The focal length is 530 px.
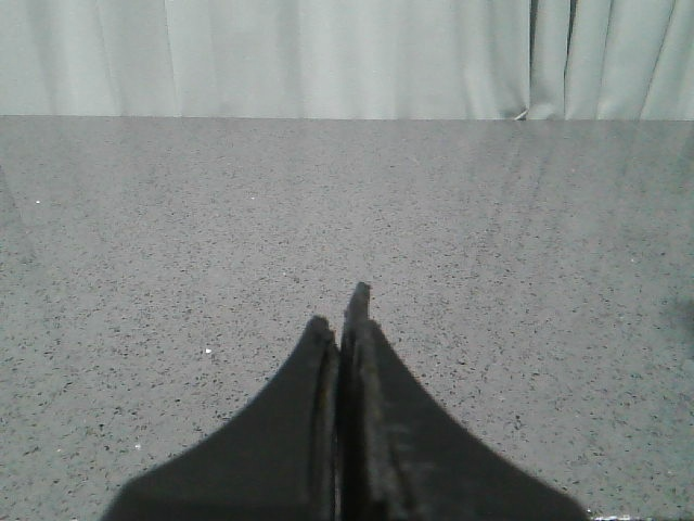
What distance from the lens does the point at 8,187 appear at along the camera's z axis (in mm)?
582

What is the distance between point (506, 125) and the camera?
794 millimetres

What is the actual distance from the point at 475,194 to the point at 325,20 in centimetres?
35.0

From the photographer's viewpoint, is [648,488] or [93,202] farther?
[93,202]

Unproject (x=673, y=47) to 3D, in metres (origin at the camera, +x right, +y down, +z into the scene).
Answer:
(0.471, -0.273, 0.775)

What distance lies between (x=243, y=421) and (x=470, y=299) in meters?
0.361

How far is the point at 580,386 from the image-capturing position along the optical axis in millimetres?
340

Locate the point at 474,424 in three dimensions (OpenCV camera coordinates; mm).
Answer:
(74, 110, 312)

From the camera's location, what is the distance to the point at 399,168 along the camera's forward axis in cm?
64.8

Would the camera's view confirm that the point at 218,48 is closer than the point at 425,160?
No

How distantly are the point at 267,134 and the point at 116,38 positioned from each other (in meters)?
0.247

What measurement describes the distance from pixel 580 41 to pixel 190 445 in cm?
74.5

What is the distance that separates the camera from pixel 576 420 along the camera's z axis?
317 millimetres

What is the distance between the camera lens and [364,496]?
0.237ft

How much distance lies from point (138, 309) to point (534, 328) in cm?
29.3

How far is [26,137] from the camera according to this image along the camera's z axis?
0.716 m

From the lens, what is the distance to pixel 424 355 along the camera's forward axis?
362 mm

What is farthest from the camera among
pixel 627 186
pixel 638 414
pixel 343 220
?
pixel 627 186

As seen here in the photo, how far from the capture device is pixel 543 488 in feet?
0.204

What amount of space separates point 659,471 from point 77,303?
1.311 feet

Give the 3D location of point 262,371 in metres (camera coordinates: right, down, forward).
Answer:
(-0.055, 0.088, 0.347)

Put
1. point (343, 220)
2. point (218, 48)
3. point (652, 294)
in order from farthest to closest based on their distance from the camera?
point (218, 48) > point (343, 220) > point (652, 294)

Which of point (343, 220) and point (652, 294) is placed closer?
point (652, 294)
